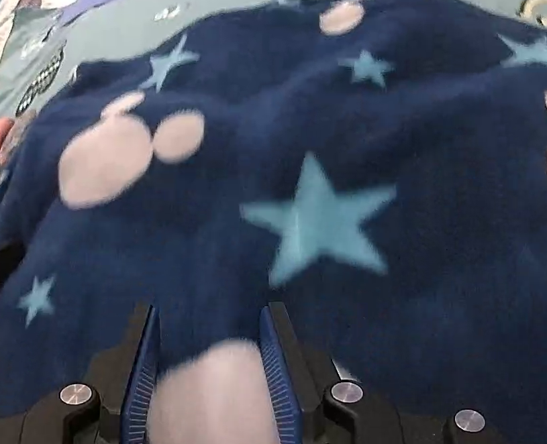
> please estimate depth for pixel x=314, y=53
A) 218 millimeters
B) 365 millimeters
A
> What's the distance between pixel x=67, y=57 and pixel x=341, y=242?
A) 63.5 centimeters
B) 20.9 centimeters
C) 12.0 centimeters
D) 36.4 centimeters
A
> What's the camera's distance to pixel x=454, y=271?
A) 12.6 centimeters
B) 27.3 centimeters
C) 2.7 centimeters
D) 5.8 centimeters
A
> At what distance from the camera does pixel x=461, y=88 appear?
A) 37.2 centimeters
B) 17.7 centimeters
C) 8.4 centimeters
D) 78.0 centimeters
B
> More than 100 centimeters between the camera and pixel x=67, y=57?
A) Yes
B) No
B
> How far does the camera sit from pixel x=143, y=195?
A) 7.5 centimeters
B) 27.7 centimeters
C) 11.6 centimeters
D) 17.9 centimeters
D
